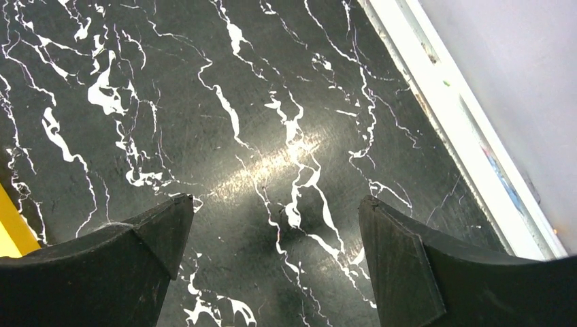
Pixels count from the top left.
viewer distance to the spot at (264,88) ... 25 centimetres
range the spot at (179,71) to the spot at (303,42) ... 11 centimetres
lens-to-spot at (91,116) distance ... 25 centimetres
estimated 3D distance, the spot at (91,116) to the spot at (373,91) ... 25 centimetres
